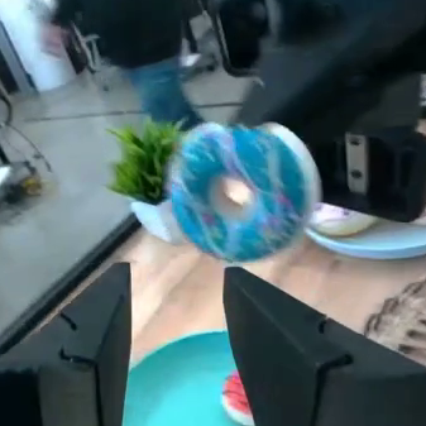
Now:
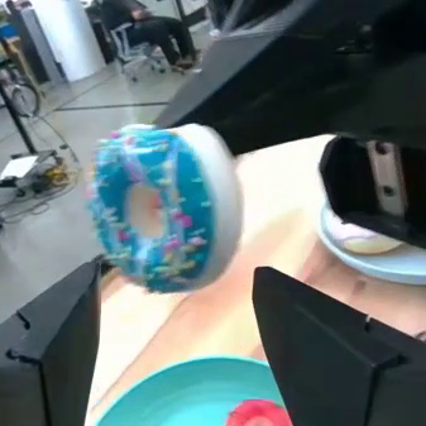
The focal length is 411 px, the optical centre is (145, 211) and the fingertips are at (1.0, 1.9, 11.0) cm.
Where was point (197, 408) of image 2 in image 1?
[193, 378]
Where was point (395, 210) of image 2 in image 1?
[360, 189]
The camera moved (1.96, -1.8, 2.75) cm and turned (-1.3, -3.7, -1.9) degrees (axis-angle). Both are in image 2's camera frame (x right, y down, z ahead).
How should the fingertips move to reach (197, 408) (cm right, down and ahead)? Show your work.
Same point in image 1: (193, 378)
Lens distortion: small
With the camera's turn undone = (193, 378) rotated by (1.3, 3.7, 1.9) degrees = (214, 371)
Disparity in y = 371 - 408 = -37 px
Pixels from centre = 371 - 211 = 160 px
Depth = (focal length * move down - pixels from centre * move ahead) / disparity = (411 * (-1.8) - 160 * 2.75) / (-37) = (-739.8 - 440) / (-37) = -1179.8 / (-37) = 31.9 cm
Right of the camera ≈ 4.1 cm
Down from the camera ≈ 15.5 cm
From the fingertips = (right, down, depth) - fingertips = (4.1, 15.5, 31.9) - (1.0, 1.9, 11.0) = (3.1, 13.6, 20.9) cm
Between the fingers? no
